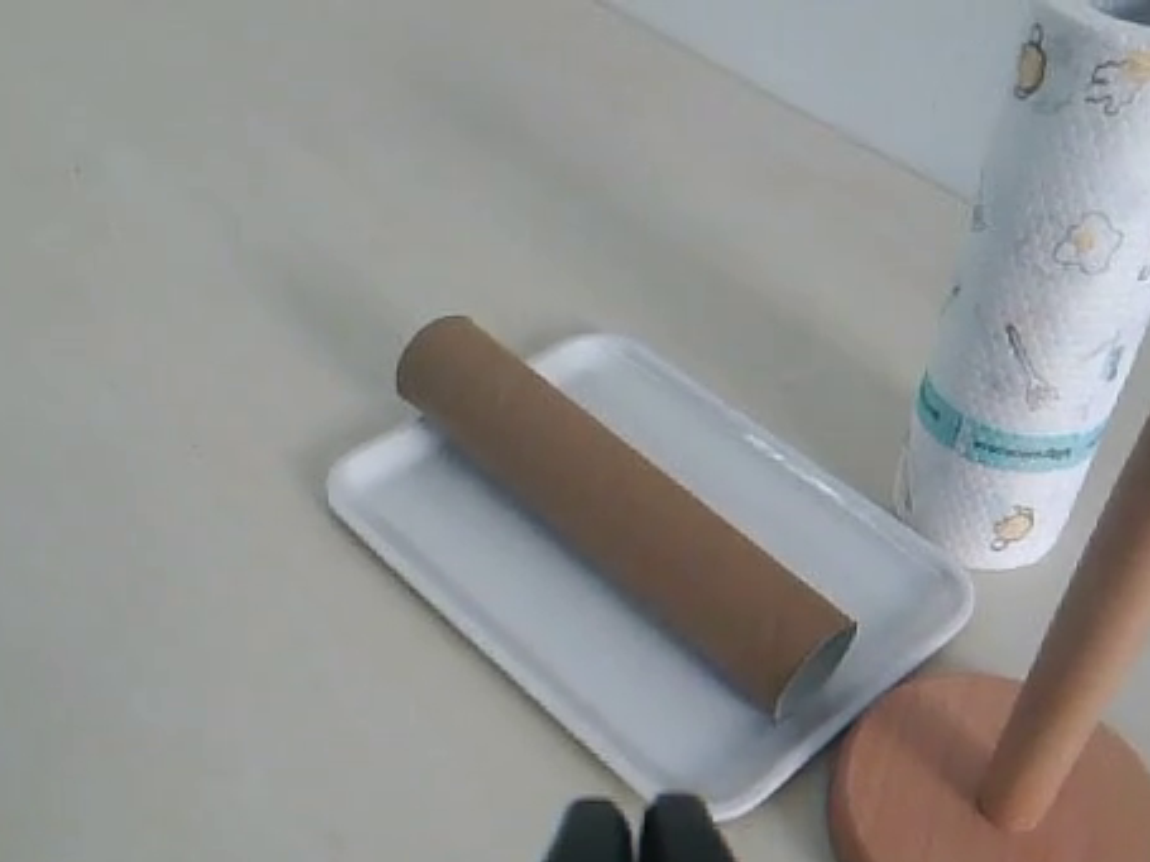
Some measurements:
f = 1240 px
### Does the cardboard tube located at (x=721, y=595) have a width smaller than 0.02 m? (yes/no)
no

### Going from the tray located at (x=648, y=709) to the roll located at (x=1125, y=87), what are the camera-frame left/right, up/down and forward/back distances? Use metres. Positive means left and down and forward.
-0.16, -0.22, -0.09

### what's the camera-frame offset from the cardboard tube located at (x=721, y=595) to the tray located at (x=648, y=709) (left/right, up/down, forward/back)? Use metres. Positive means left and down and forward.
0.03, 0.05, 0.01

